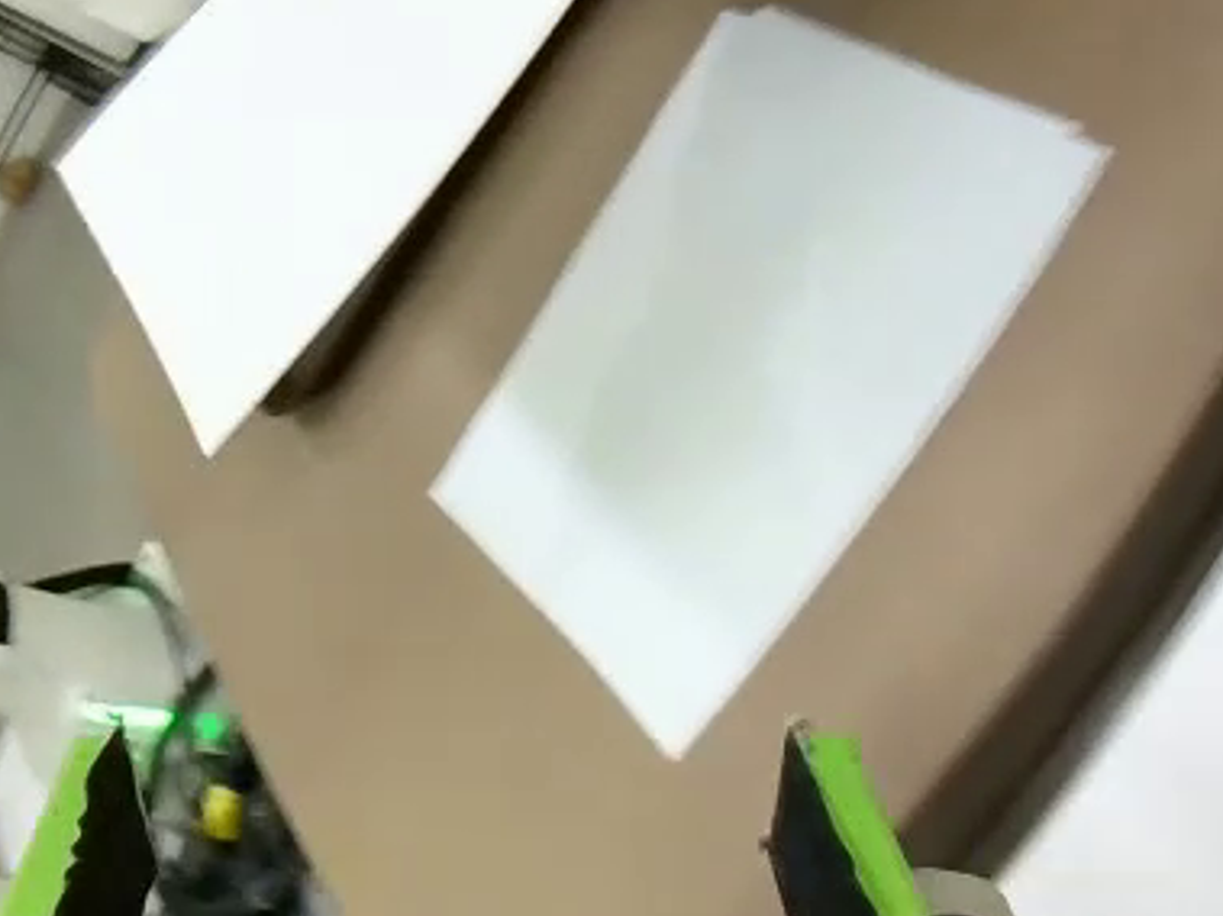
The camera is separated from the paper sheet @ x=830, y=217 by 48 centimetres.
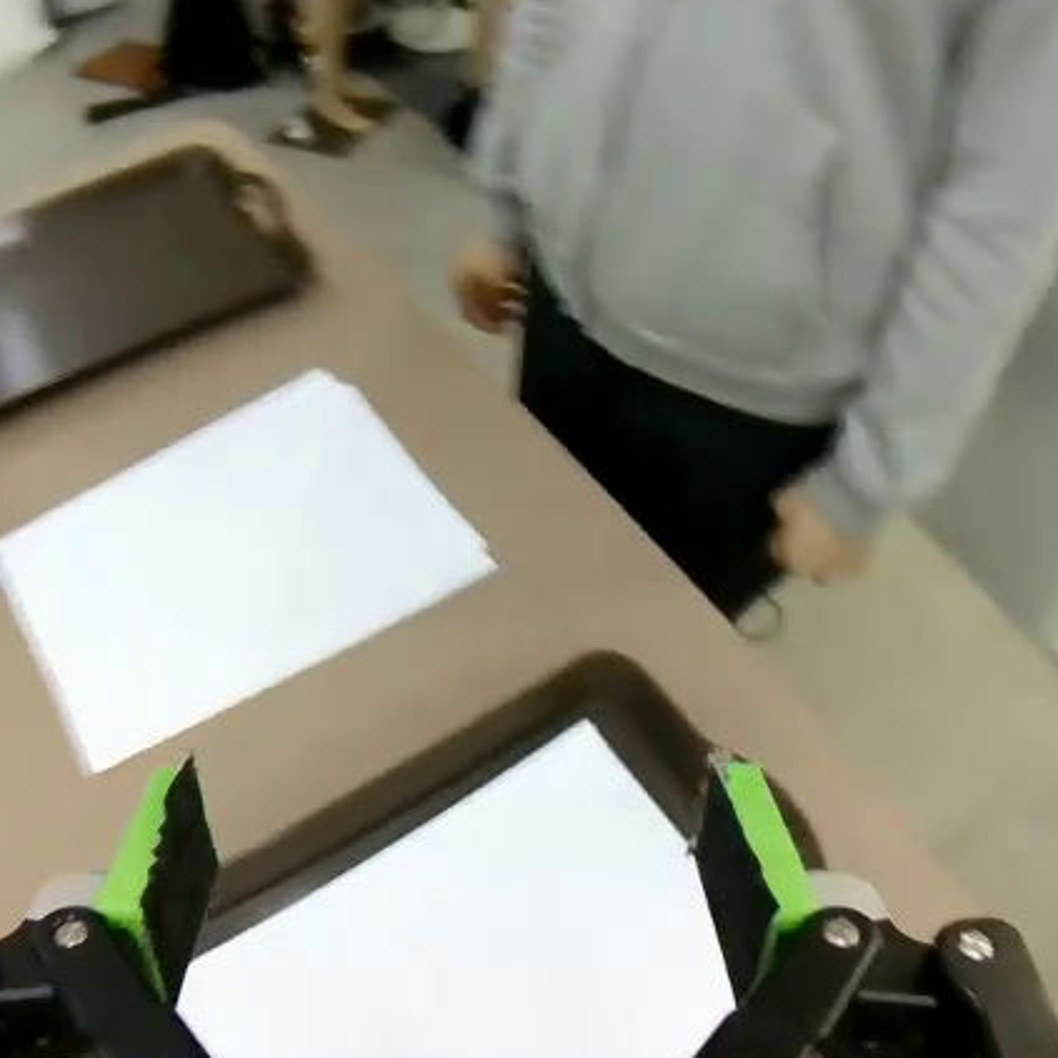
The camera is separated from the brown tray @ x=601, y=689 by 53 centimetres.
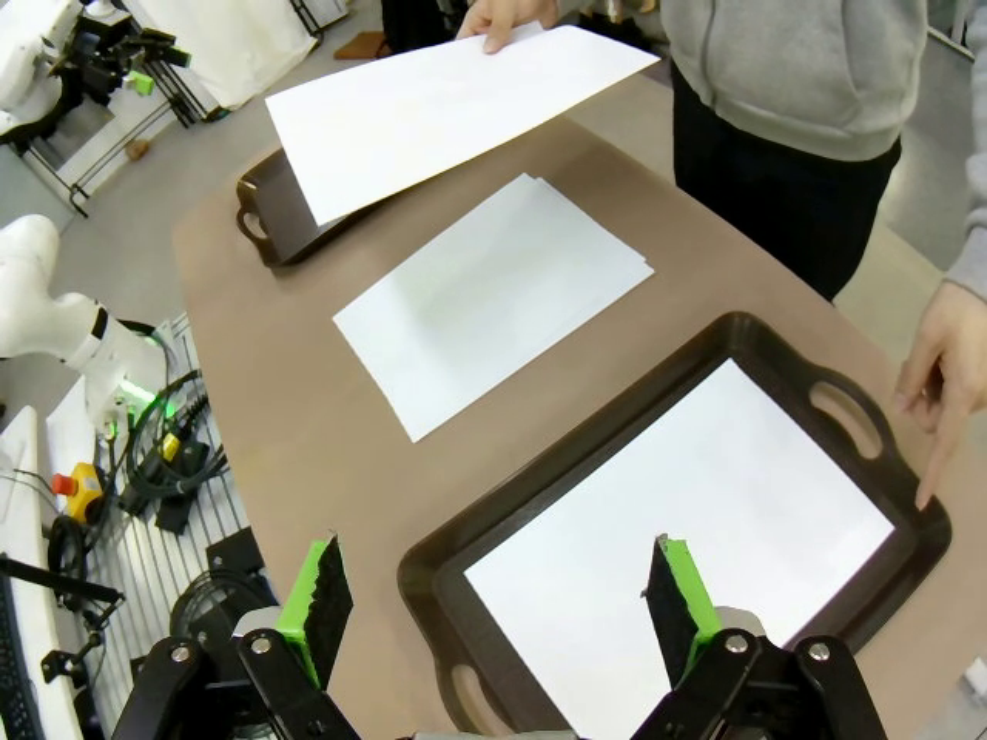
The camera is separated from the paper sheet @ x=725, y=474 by 43 centimetres.
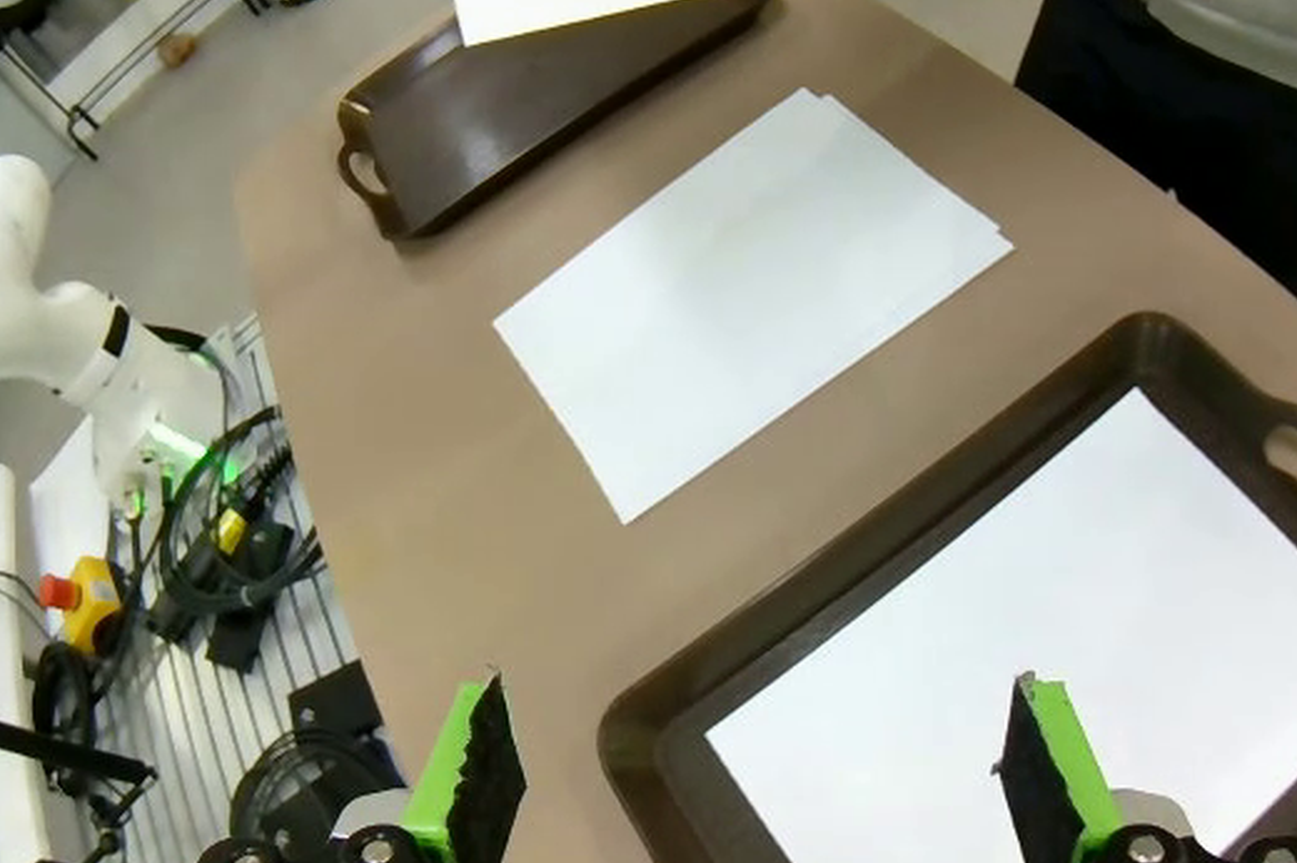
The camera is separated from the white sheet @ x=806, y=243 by 59 centimetres.
